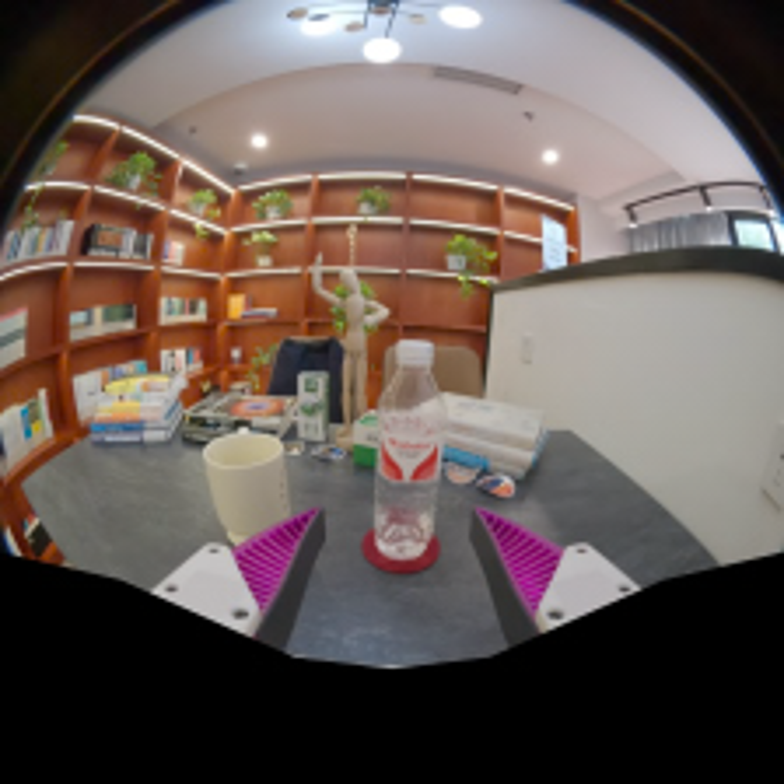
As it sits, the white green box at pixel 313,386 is 13.2 cm tall.
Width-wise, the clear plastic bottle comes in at 5.2 cm.
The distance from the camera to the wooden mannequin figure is 52.4 cm.
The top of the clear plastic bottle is 21.8 cm above the table.
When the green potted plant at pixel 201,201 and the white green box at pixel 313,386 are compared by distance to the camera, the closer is the white green box.
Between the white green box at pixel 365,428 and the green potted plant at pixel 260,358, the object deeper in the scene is the green potted plant.
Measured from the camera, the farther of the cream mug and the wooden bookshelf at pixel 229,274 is the wooden bookshelf.
